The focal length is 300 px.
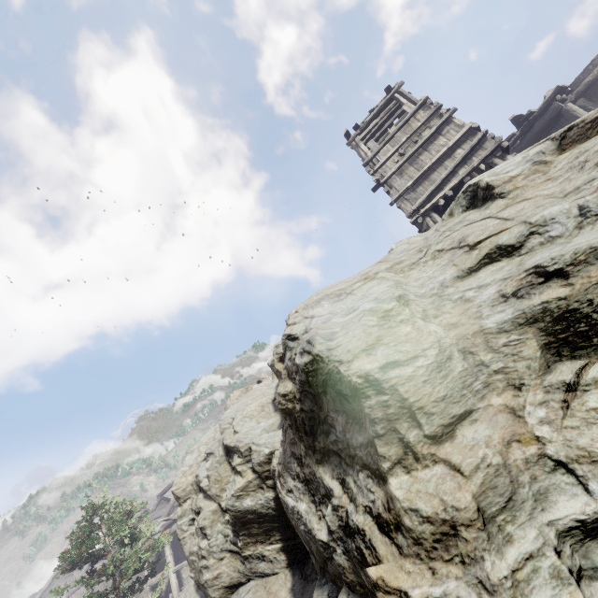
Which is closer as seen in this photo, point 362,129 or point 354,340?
point 354,340

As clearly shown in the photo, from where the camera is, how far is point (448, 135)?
11.4 m

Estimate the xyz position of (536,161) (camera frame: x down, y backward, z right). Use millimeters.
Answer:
(-1695, -3678, 2925)

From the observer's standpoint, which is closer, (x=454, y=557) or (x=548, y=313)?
(x=454, y=557)

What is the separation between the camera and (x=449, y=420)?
7.07ft

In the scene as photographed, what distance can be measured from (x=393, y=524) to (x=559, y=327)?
1.86 meters

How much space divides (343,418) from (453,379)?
970mm

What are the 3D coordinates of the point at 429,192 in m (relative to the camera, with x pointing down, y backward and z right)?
(-4.09, -11.44, 4.99)

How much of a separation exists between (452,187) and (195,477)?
1257 centimetres

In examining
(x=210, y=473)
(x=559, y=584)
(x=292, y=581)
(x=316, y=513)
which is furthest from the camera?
(x=210, y=473)

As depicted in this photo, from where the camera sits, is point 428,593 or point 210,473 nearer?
point 428,593

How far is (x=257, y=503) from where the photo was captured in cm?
574

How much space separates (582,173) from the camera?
9.65 feet

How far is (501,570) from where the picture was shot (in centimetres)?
157

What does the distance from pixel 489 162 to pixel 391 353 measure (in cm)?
1129

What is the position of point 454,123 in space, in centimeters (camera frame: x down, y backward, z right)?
(-663, -1132, 589)

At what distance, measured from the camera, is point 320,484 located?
3.15 m

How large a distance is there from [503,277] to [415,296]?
0.76 metres

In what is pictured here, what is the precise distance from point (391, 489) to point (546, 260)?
6.77 ft

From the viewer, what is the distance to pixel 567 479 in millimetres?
1817

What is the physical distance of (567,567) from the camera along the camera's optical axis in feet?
5.32

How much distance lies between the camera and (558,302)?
2.21 meters

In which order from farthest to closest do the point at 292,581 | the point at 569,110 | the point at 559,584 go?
the point at 569,110, the point at 292,581, the point at 559,584
